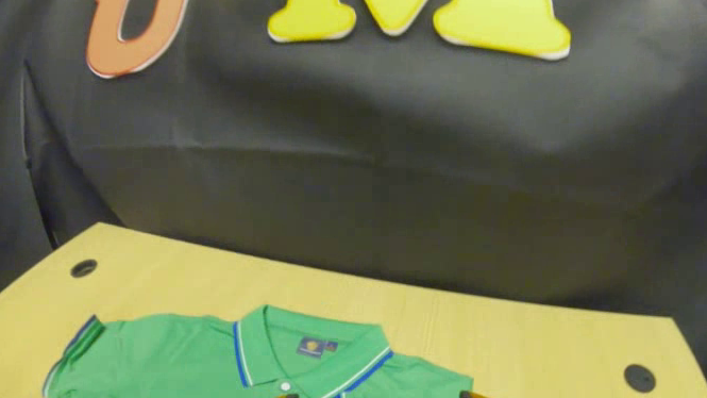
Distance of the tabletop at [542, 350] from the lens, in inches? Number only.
12.3
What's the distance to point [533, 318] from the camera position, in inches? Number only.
14.4
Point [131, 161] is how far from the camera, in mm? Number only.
492
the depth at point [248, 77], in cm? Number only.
40.4
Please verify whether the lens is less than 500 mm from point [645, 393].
Yes.
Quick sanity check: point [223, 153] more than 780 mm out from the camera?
No.
